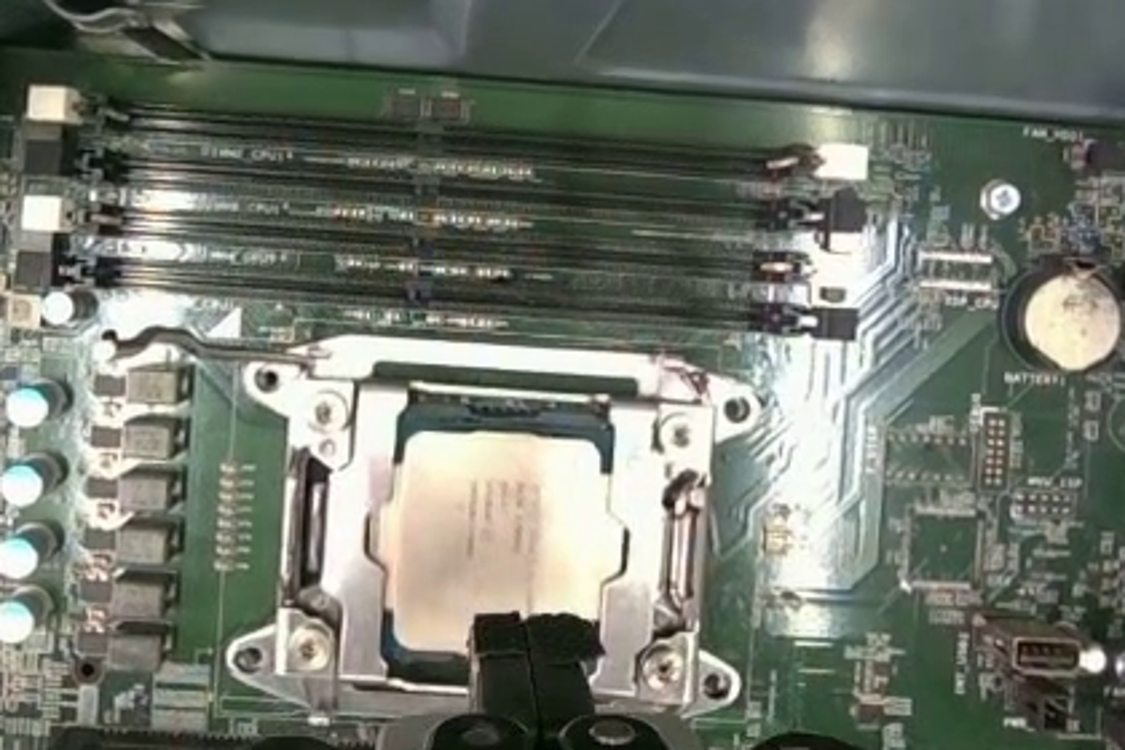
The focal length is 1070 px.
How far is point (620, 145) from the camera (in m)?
0.213
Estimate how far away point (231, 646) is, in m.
0.210
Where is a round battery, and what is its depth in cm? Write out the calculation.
Pixel: (1070, 314)
Edge pixels: (1002, 296), (1123, 329)
Size in the image = √((1123 - 1002)² + (329 - 296)²) = 125 px
True size ≈ 2.4 cm
Depth = focal length × true size / size in the image = 1070 × 2.4 / 125 = 20.5 cm
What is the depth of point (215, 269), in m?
0.211
